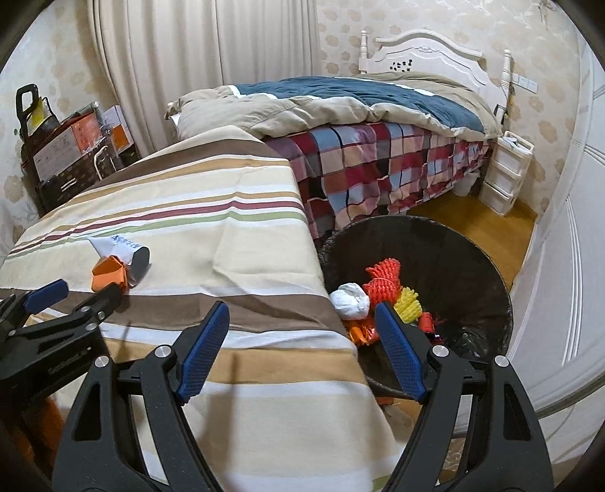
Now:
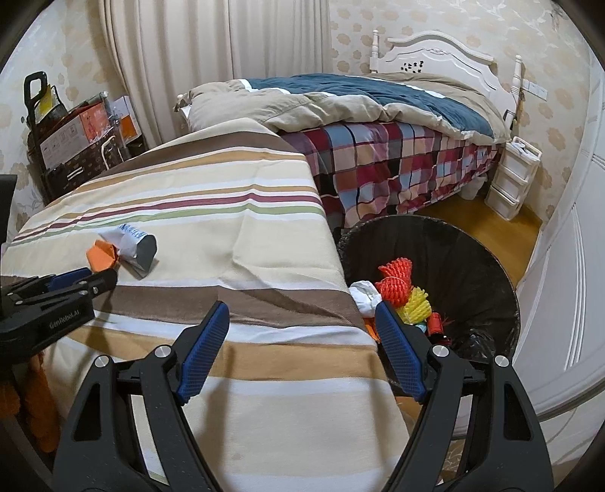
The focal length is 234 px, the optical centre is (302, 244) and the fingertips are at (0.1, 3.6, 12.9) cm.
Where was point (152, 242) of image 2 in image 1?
[146, 253]
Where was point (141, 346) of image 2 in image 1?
[131, 352]
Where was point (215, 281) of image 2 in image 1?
[197, 288]
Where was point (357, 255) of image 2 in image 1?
[345, 257]
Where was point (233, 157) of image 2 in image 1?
[218, 165]
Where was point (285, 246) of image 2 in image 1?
[264, 253]
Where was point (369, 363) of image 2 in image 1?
[346, 366]
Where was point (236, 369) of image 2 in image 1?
[218, 374]
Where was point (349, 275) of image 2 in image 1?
[336, 277]
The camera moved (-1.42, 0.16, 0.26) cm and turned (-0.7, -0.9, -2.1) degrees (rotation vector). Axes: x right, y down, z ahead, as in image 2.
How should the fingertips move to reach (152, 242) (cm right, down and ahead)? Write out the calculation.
In image 1: (146, 253)
Lens distortion: too large to triangulate
Depth ≈ 17.4 cm
Right of the camera ≈ -13.1 cm
Down from the camera ≈ -0.2 cm
Offset = (right, down, depth) − fingertips = (-13.1, -0.2, 17.4) − (0.1, 3.6, 12.9) = (-13.2, -3.8, 4.5) cm
Between the fingers? no
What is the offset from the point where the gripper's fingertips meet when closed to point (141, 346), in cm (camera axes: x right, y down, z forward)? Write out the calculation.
In image 1: (131, 352)
Lens distortion: too large to triangulate
Depth ≈ 12.3 cm
Right of the camera ≈ -11.3 cm
Down from the camera ≈ 7.2 cm
Offset = (right, down, depth) − fingertips = (-11.3, 7.2, 12.3) − (0.1, 3.6, 12.9) = (-11.4, 3.6, -0.6) cm
Between the fingers? no
